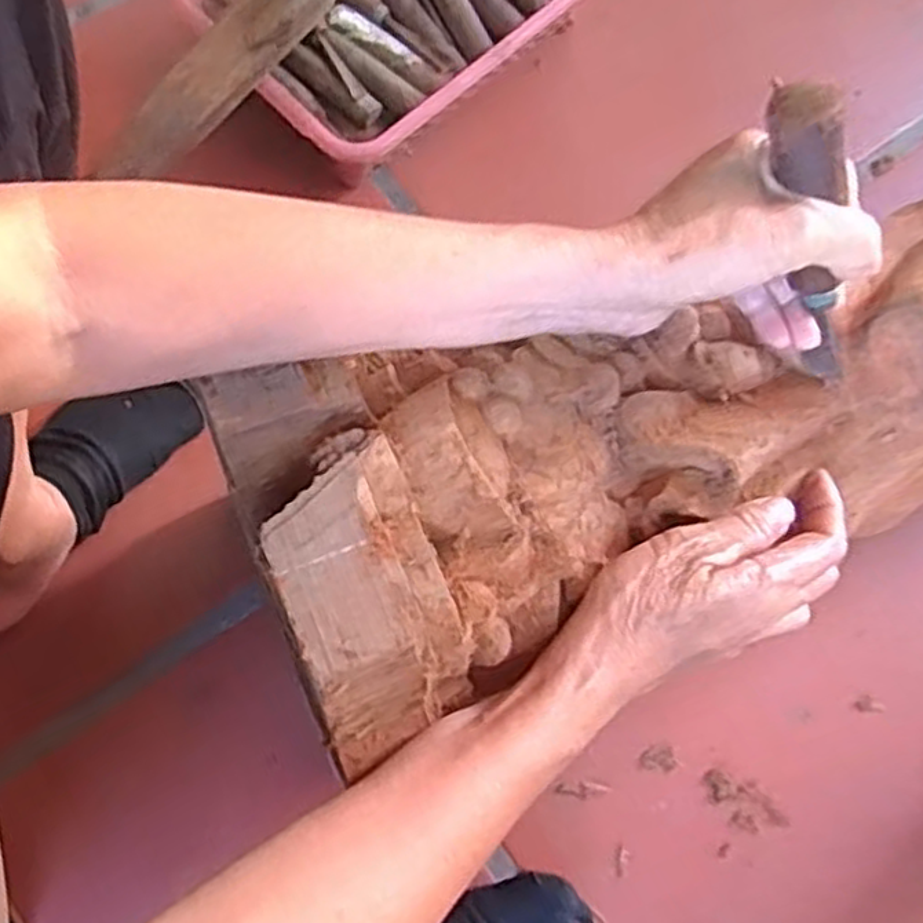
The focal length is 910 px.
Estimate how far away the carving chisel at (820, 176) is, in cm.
39.0
